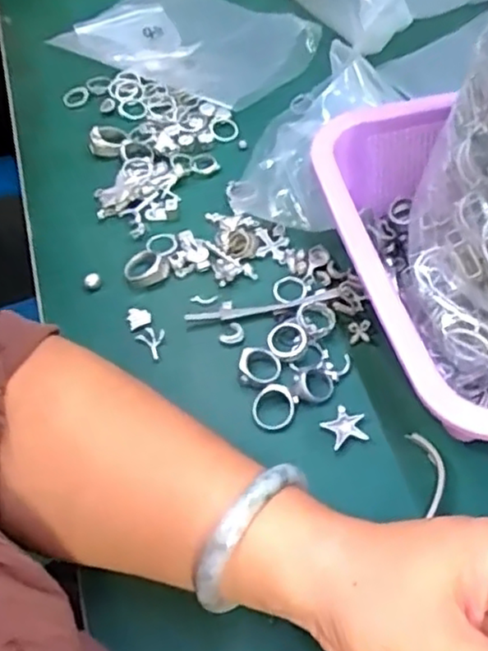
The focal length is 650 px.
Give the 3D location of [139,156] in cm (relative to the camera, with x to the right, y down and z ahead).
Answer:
(-7.4, -12.3, 48.6)

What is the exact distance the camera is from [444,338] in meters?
0.318

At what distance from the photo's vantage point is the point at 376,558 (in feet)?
0.772

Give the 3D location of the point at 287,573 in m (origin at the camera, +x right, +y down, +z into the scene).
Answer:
(0.017, 0.094, 0.250)

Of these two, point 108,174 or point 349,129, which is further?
point 108,174

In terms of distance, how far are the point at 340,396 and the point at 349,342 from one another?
0.038 meters

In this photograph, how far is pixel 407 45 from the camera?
0.547 metres

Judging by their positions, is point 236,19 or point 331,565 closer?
point 331,565

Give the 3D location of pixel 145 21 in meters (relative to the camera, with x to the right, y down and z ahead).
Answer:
(-0.084, -0.268, 0.586)

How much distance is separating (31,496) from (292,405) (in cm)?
14.2

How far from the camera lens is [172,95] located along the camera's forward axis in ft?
1.710

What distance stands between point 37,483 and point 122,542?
0.045m

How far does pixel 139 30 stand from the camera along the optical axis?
0.582m

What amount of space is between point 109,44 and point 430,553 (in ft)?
1.586

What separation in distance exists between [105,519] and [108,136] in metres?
0.301

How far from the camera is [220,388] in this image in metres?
0.378

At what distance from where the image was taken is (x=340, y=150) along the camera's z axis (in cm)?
39.7

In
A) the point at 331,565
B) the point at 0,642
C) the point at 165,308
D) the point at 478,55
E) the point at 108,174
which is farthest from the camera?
the point at 108,174

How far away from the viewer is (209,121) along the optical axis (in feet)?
1.671

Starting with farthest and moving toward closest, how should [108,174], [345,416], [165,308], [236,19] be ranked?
1. [236,19]
2. [108,174]
3. [165,308]
4. [345,416]

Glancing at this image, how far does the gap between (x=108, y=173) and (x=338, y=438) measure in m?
0.263

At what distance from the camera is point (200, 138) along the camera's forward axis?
49.9cm

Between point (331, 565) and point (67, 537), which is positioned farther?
point (67, 537)
